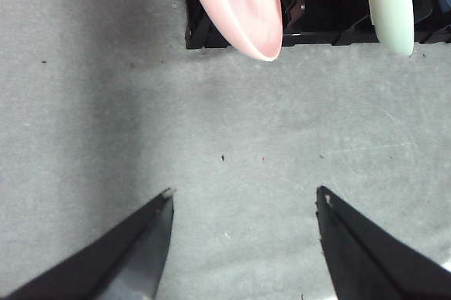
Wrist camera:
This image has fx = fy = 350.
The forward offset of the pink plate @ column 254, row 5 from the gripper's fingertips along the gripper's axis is 26 cm.
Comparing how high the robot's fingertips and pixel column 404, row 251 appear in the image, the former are higher.
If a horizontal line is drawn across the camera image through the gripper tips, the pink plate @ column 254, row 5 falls above it.
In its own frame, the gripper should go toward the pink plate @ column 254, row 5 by 1 cm right and 5 cm up.
